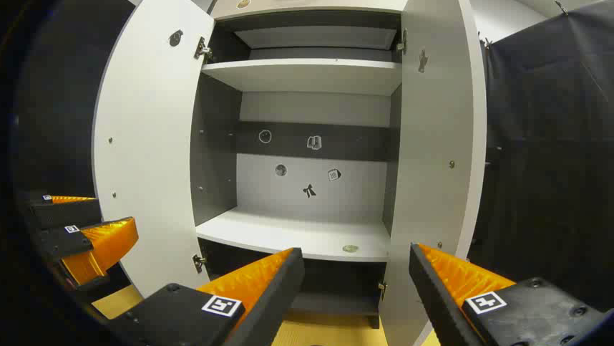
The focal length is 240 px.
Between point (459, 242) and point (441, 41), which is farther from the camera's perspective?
point (441, 41)

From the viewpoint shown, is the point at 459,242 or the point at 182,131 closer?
the point at 459,242

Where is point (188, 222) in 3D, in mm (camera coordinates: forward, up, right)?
(490, -139, -288)

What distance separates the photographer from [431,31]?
221 mm

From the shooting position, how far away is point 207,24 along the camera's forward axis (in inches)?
15.75

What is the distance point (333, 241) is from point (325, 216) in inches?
8.07

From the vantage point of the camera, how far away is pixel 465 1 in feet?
0.42

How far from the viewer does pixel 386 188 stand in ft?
2.23

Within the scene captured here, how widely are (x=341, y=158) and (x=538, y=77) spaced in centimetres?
100.2

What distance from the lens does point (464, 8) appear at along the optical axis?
0.13 meters

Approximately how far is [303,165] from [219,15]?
1.855 ft

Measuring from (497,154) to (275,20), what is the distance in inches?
46.87

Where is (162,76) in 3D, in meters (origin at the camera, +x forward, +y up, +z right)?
(0.334, 0.187, -0.286)

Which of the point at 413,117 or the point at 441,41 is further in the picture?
the point at 413,117

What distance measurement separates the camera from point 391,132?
62.8 cm

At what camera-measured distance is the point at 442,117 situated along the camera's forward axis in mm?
216

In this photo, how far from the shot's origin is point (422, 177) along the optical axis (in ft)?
0.93

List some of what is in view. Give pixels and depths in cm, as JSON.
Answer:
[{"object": "cabinet", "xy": [308, 75], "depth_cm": 51.3}]
